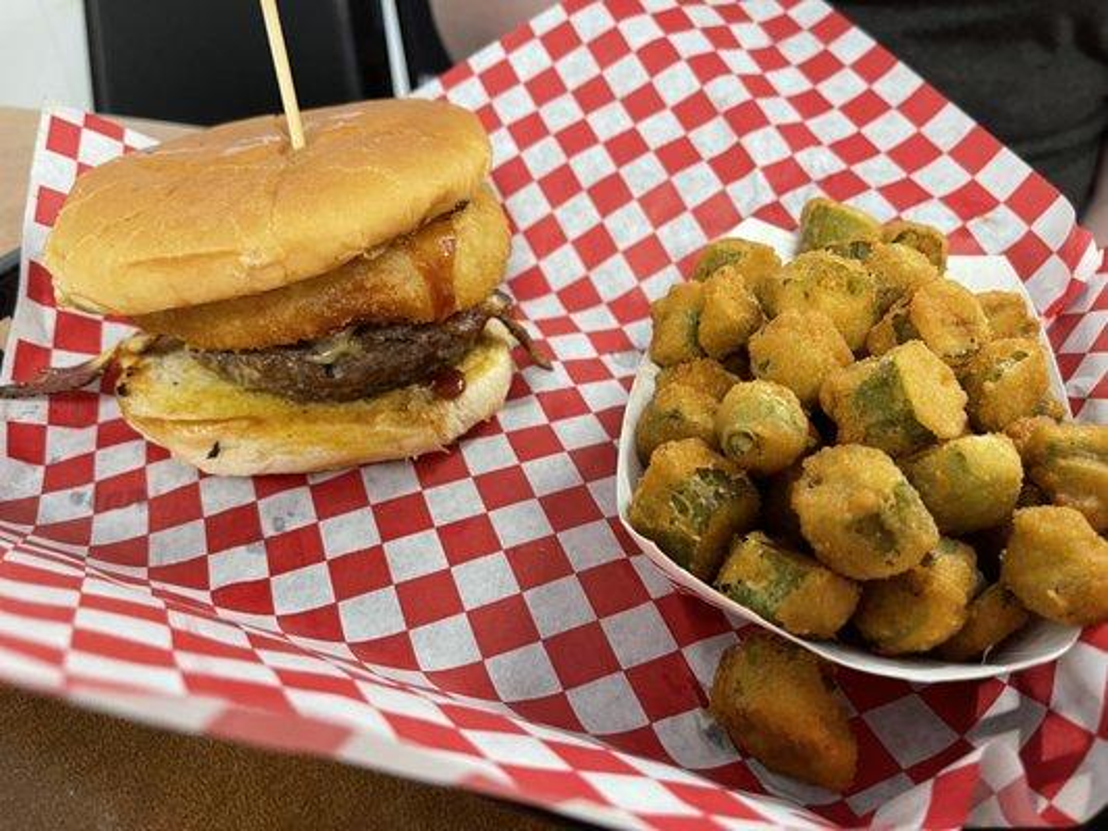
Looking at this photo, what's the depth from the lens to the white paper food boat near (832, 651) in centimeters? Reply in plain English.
From where the picture was taken, the white paper food boat near (832, 651) is about 33.9 centimetres away.
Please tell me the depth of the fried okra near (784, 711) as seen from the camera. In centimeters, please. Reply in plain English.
The distance between the lens and the fried okra near (784, 711) is 34.1 centimetres.
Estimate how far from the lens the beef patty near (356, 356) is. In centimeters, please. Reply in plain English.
The depth of the beef patty near (356, 356) is 41.5 centimetres.
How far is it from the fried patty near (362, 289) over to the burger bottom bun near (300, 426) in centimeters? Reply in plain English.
The distance of the fried patty near (362, 289) from the burger bottom bun near (300, 426) is about 4.3 centimetres.
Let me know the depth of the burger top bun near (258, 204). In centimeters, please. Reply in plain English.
In this image, the depth of the burger top bun near (258, 204) is roughly 39.6 centimetres.
